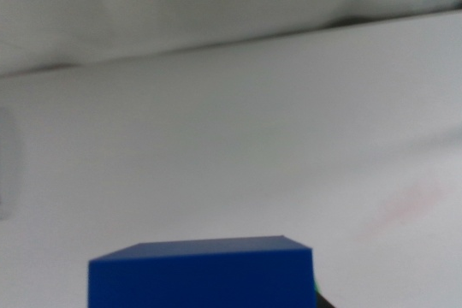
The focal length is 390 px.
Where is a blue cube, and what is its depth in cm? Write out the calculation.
Position in the image: (251, 272)
Edge pixels: (89, 272), (312, 272)
Size in the image = 312 - 89 = 223 px
Real size ≈ 5.0 cm
Distance = focal length × real size / size in the image = 390 × 5.0 / 223 = 8.7 cm
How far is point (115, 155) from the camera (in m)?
0.396
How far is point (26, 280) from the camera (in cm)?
36.2
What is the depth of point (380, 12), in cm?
43.8
